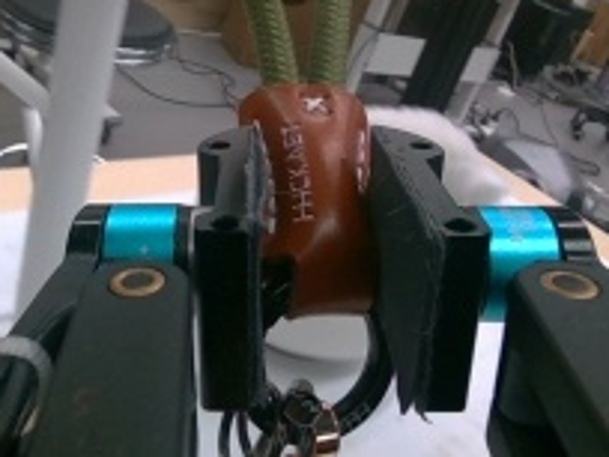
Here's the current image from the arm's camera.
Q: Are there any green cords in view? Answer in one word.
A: Yes
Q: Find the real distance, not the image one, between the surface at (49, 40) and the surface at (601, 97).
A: 366 cm
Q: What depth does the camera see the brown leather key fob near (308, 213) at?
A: 10 cm
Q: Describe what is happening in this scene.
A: A black gripper with teal parts has its two padded jaws on either side of a brown leather piece with green cords coming out of the top and a dark ring and metal clips below. Behind it are a pale work surface and a cluttered room with cables on a grey floor.
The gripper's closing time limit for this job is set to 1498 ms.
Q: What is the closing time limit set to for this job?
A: 1498 ms
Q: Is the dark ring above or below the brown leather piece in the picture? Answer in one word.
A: Below
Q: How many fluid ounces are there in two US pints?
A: There are 32 US fluid ounces in two US pints.
